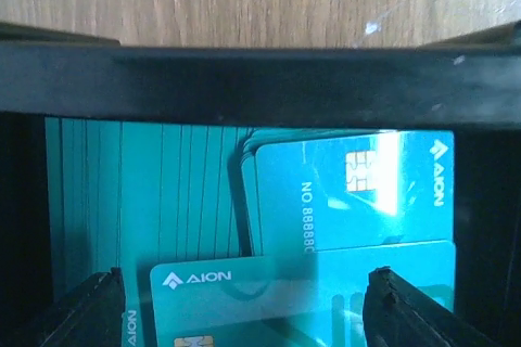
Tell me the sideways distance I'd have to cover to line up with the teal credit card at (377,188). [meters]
right 0.036 meters
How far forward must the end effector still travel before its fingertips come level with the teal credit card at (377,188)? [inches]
1.1 inches
